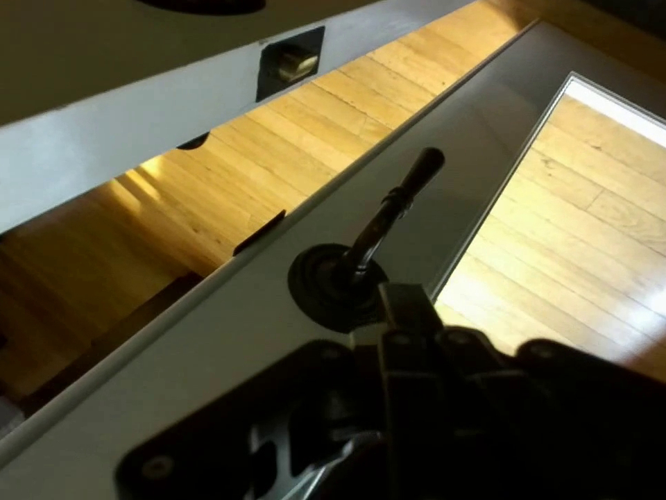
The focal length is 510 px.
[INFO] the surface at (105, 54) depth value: 0.183 metres
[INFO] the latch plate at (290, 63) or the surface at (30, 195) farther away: The latch plate at (290, 63)
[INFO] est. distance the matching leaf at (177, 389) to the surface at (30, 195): 0.114 metres
